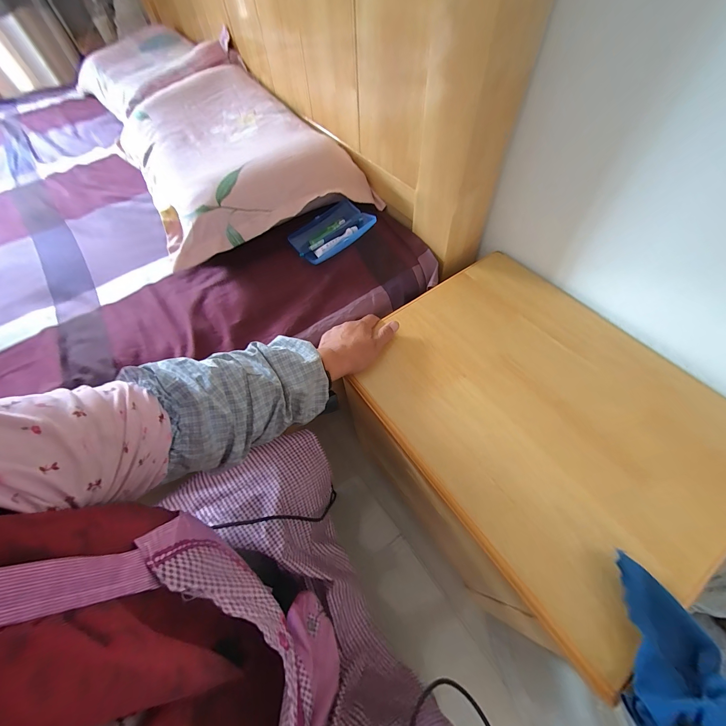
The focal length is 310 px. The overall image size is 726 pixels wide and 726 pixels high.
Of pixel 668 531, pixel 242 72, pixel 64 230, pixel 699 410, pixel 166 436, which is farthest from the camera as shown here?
pixel 242 72

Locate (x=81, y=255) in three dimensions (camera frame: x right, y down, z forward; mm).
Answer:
(-592, -227, 654)

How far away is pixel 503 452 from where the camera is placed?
1.294 ft

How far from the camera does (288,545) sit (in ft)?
1.440

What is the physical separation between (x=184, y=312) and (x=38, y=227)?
49.2cm

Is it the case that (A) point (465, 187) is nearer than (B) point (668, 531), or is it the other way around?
(B) point (668, 531)

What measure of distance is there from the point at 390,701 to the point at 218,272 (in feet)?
2.343

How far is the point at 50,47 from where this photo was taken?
146.1cm

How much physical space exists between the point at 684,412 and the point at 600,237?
0.269m

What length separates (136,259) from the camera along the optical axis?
2.086 feet

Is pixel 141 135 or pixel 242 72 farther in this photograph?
pixel 242 72

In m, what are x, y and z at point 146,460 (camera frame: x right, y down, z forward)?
(-0.179, 0.081, 0.257)

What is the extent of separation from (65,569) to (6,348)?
23.29 inches

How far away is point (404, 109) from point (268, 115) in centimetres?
40.6

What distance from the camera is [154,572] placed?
210 millimetres

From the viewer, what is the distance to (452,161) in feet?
1.557

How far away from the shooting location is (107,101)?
39.02 inches

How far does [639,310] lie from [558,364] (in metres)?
0.179

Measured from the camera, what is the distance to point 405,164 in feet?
1.848

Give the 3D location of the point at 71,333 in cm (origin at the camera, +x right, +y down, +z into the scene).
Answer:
(-50.2, -5.0, 53.5)

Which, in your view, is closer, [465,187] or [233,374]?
[233,374]

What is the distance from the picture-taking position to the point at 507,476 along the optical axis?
37.7cm

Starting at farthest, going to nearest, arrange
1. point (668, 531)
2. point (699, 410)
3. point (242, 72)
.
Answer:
point (242, 72) > point (699, 410) > point (668, 531)
